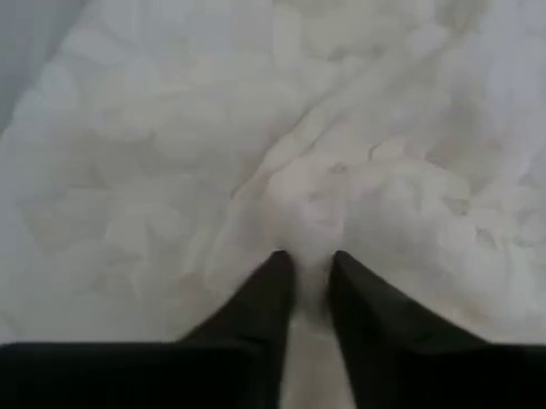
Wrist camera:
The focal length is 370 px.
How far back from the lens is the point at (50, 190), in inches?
Depth: 4.5in.

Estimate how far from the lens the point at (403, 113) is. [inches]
The camera is 5.4in from the point at (403, 113).

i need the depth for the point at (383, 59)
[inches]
Its depth is about 5.4in.

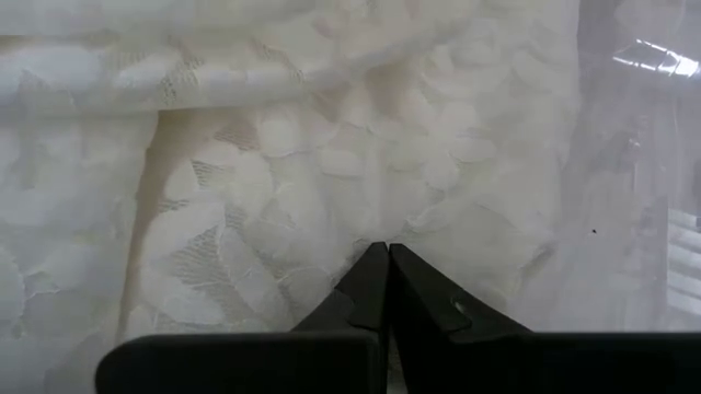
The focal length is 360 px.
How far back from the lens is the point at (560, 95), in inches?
Depth: 6.1in.

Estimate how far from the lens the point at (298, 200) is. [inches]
The camera is 4.6in from the point at (298, 200).

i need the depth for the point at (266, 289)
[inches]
Its depth is about 4.3in.

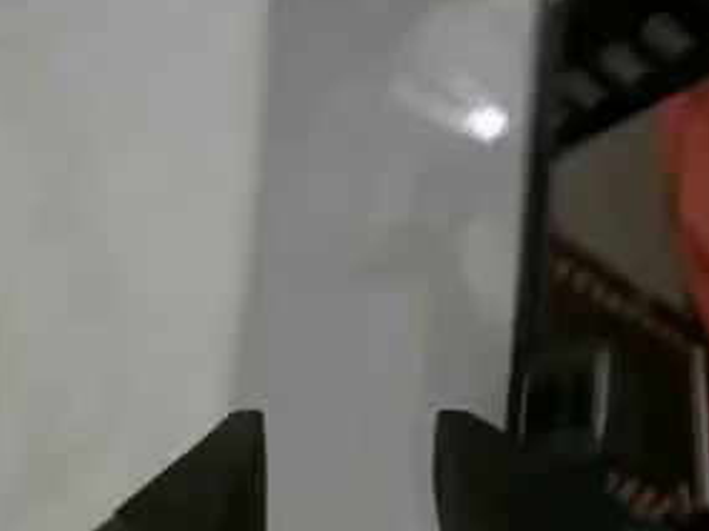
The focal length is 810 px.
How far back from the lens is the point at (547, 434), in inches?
Depth: 14.9in.

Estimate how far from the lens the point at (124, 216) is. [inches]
The camera is 11.6in from the point at (124, 216).

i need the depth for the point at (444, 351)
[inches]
Its depth is about 15.3in.

